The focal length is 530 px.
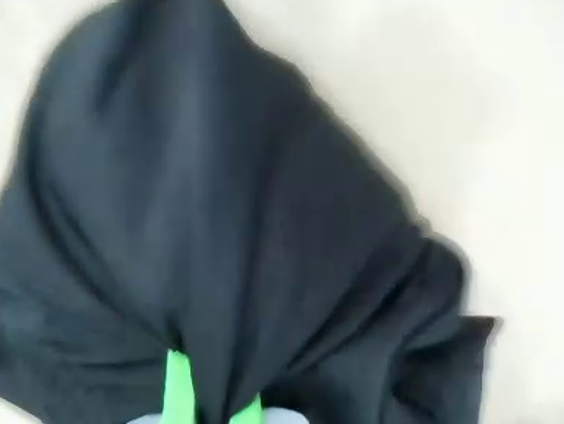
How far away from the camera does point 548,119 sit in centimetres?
23.7

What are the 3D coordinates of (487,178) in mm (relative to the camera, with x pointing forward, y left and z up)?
(245, -99, 17)

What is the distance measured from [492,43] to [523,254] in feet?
0.350

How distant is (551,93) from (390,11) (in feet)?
0.290

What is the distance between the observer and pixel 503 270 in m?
0.258

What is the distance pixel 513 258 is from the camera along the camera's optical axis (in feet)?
0.843

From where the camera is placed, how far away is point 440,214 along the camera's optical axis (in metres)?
0.250

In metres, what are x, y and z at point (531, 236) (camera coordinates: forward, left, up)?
(0.254, -0.128, -0.011)

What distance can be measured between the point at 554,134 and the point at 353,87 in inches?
4.08

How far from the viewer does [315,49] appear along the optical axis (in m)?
0.228

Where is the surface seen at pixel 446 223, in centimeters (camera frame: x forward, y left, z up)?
(25.1, -8.0, -0.5)

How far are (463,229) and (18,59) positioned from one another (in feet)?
0.758

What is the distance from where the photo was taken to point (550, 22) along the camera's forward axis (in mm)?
223

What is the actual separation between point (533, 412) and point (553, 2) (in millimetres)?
230

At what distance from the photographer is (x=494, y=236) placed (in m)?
0.253

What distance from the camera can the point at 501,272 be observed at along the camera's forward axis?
25.9 cm

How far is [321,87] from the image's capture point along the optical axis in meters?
0.233

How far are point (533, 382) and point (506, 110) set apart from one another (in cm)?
15.7
